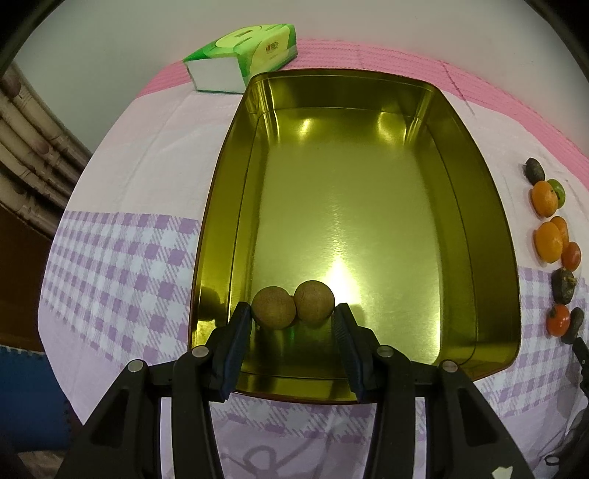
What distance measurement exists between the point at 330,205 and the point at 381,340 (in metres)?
0.10

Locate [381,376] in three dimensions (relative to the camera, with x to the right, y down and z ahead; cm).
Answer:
(3.1, 4.4, 6.6)

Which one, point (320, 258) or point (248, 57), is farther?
point (248, 57)

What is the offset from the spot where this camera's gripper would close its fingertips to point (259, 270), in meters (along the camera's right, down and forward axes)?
(-0.022, -0.022, 0.018)

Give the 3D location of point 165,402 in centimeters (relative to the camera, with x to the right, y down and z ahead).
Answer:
(-9.6, 11.4, 12.3)

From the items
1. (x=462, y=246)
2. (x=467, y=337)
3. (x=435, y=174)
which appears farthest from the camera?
(x=435, y=174)

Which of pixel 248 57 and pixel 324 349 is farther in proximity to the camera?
pixel 248 57

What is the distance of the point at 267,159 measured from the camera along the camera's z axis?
7.01 inches

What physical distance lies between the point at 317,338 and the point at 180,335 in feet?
0.31

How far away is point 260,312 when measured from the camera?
0.12 m

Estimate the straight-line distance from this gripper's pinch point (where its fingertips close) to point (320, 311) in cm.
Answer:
2.0

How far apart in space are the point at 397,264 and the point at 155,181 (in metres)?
0.23

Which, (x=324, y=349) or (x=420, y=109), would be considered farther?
(x=420, y=109)

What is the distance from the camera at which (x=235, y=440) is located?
0.368ft

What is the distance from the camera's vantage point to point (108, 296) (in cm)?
15.5

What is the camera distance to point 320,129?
18.5 cm

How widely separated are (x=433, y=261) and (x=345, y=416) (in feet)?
0.39

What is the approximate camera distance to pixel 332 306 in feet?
0.40

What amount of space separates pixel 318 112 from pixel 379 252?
0.487ft

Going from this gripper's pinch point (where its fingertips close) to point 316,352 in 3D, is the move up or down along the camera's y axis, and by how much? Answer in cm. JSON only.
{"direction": "down", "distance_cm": 2.6}

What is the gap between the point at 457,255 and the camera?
5.40 inches

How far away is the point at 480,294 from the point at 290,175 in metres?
0.17

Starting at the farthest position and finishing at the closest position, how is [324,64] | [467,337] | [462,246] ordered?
[324,64] > [462,246] > [467,337]

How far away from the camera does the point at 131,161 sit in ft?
0.69

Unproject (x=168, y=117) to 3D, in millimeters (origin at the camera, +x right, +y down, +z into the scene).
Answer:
(-166, -176, 231)

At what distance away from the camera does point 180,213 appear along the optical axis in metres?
0.17

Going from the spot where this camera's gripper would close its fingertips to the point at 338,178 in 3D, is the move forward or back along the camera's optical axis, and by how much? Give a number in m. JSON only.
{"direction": "forward", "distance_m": 0.035}
